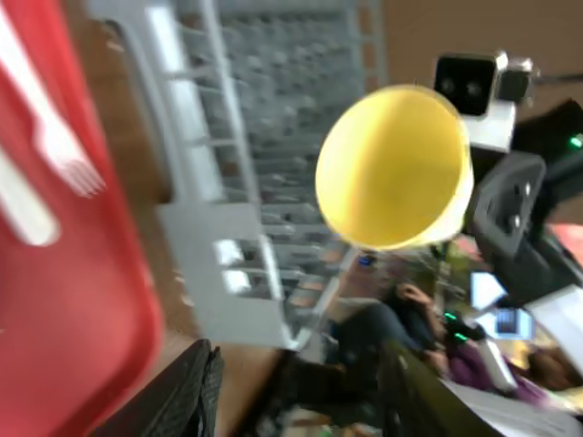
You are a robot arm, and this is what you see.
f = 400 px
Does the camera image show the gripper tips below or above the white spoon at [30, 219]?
below
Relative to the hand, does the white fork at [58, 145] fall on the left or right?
left
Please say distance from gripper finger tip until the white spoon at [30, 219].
about 0.232 m
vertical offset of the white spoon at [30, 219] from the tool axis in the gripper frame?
0.037 m down
